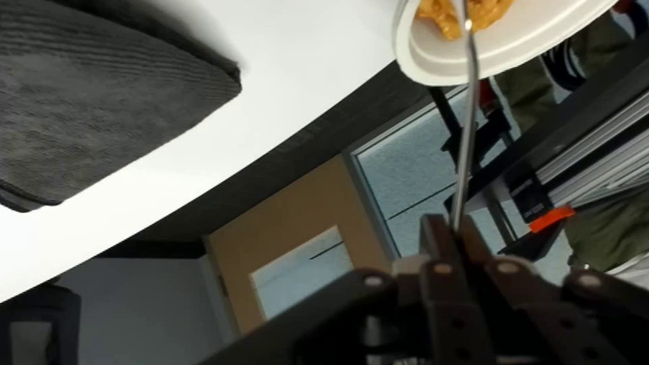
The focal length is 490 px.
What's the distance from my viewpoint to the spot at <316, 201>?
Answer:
Its depth is about 2495 mm.
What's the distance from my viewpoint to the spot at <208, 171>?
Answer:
Its depth is about 408 mm.
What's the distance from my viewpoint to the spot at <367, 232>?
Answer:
Its depth is about 2328 mm.
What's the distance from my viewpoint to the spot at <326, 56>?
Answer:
Its depth is about 322 mm.
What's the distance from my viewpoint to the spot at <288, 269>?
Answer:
Its depth is about 2622 mm.
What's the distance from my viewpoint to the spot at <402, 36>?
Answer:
Its depth is about 225 mm.
